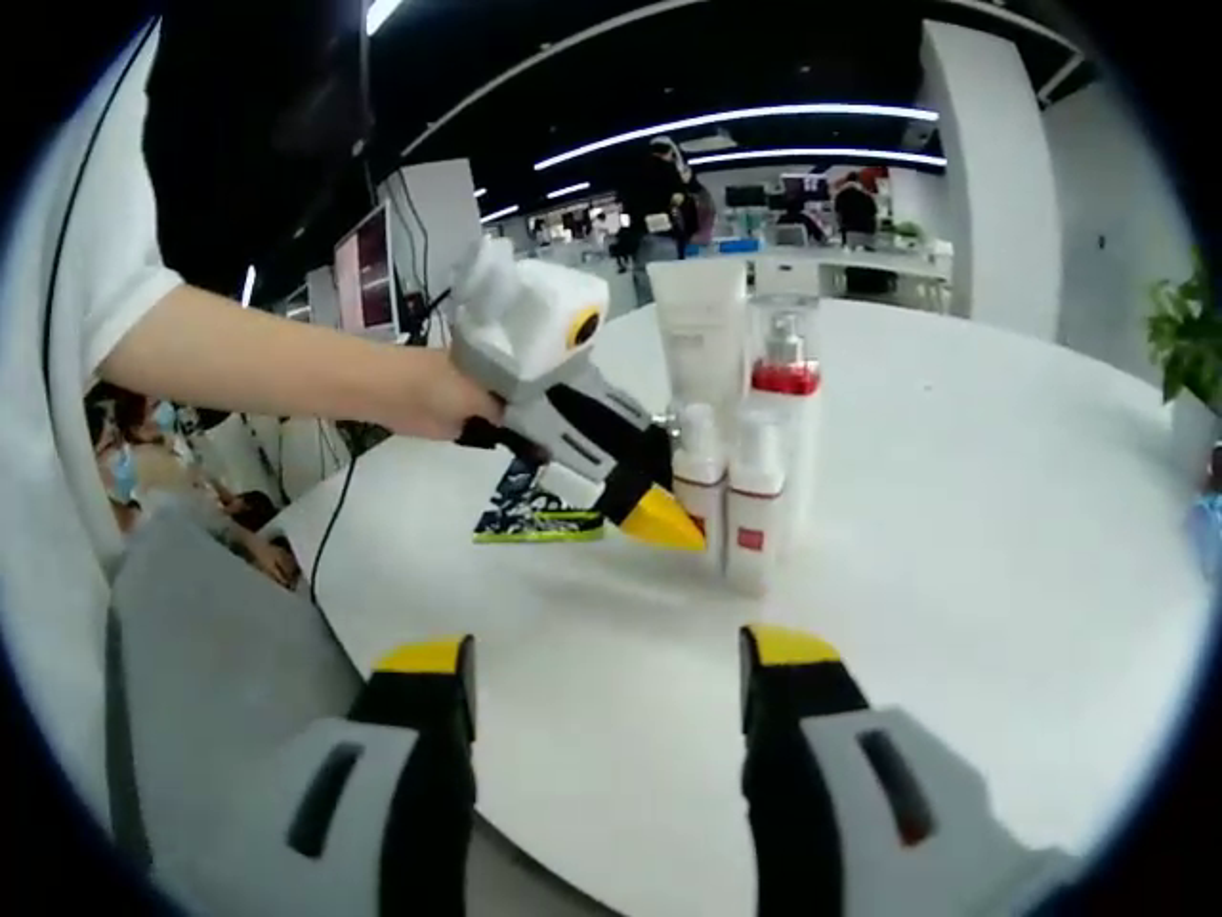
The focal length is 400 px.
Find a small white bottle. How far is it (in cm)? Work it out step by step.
Pixel: (697, 457)
Edge pixels: (674, 488), (724, 488)
Size in the image = 724 - 674 = 50 px
Physical size ≈ 2.7 cm
Depth = focal length · physical size / size in the image = 400 · 2.7 / 50 = 21.6 cm
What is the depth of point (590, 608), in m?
0.245
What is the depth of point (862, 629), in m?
0.183
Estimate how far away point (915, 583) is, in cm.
19.5
